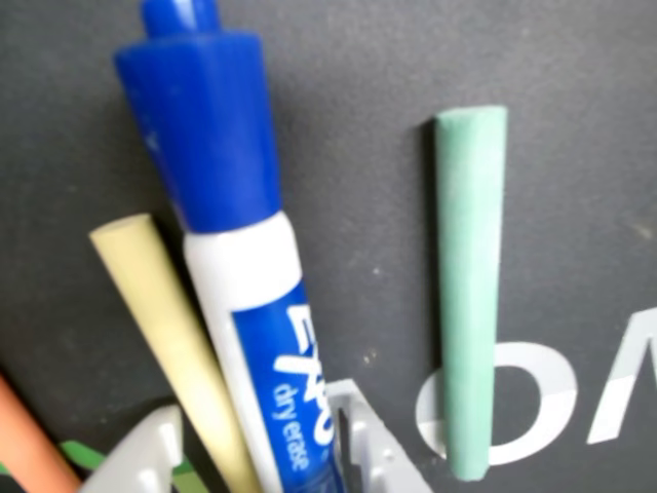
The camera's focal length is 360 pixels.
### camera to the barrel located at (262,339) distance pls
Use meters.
0.055 meters

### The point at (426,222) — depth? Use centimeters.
6.6 centimeters

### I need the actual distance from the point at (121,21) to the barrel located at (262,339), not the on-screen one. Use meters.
0.051 meters

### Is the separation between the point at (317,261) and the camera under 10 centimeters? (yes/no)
yes

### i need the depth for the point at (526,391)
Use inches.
3.3 inches

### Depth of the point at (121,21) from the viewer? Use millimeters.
51 millimeters

